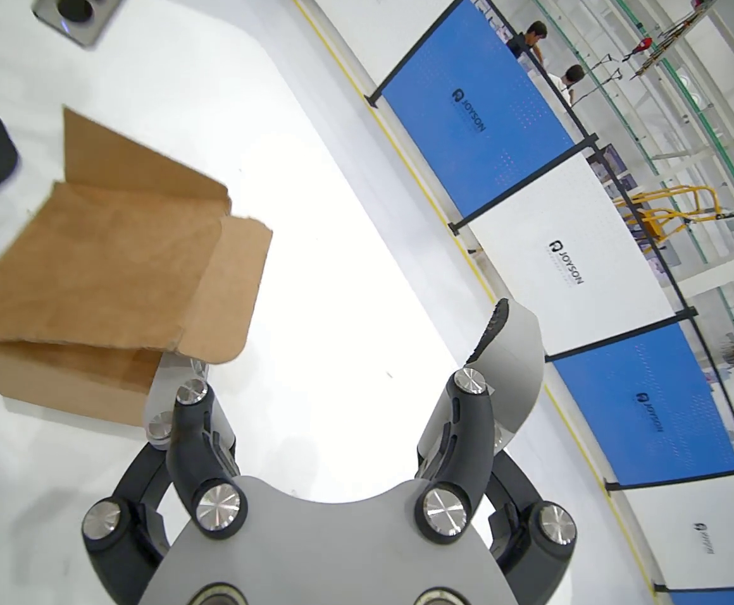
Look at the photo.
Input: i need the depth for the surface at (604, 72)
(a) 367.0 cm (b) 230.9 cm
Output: (a)
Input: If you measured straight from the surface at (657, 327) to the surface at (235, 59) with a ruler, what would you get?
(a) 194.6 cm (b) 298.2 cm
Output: (b)
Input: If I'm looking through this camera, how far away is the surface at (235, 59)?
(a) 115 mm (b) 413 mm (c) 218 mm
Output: (b)
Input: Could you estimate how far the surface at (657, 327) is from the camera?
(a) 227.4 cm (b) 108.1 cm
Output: (a)
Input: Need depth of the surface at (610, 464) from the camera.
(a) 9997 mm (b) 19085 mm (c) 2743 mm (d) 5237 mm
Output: (c)
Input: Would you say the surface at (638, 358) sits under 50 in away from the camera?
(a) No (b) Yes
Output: (a)
